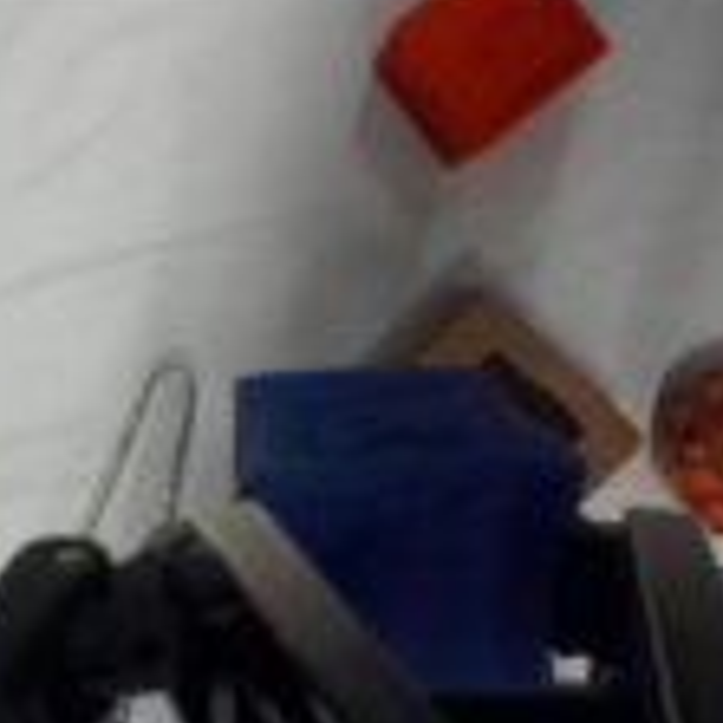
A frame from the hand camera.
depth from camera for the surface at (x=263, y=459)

Its depth is about 0.128 meters.

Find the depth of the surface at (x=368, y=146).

Close to 0.337 meters.

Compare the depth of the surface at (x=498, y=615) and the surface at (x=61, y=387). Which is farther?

The surface at (x=61, y=387).

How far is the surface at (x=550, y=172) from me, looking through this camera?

0.348 meters from the camera.

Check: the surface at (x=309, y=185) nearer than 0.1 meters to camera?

no

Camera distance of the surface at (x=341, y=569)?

0.129 meters or so.

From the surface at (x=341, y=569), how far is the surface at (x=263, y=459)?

Best guess: 0.022 meters.

